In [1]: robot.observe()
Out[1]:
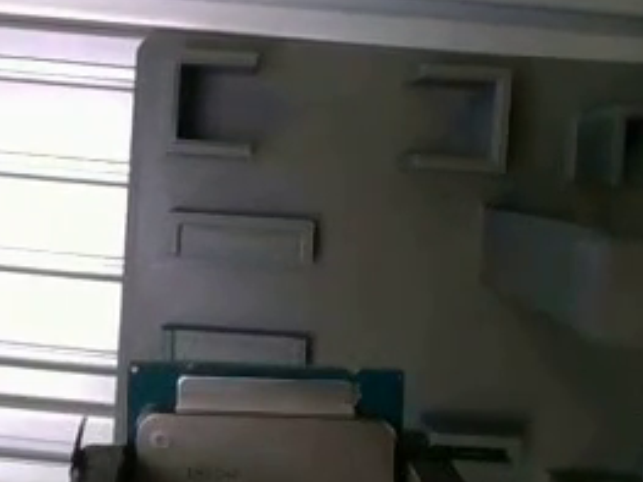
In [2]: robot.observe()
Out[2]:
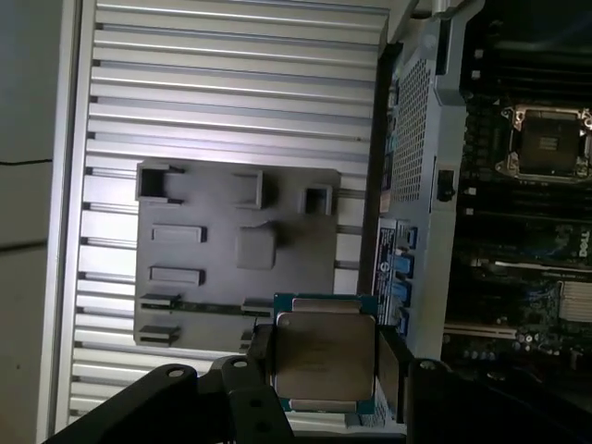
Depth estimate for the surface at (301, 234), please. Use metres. Somewhere near 0.397 meters.
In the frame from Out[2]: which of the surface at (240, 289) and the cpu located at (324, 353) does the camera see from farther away The surface at (240, 289) is the farther one.
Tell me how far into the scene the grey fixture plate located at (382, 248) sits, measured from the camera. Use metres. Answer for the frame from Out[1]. That's 0.399 meters.
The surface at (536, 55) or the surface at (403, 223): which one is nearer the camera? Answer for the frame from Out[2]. The surface at (403, 223) is closer.
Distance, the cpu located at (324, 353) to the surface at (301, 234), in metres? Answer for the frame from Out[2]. About 0.244 meters, straight-line.
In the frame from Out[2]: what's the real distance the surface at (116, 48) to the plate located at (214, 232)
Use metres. Roughly 0.232 meters in a straight line.
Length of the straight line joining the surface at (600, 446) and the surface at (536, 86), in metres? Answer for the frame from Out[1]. ~0.150 meters
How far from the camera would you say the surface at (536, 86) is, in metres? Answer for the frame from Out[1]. It's roughly 0.401 meters from the lens.
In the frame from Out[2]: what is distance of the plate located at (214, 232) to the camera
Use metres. 0.399 meters or so.
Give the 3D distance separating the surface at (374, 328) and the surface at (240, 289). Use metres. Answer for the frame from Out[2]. approx 0.264 meters
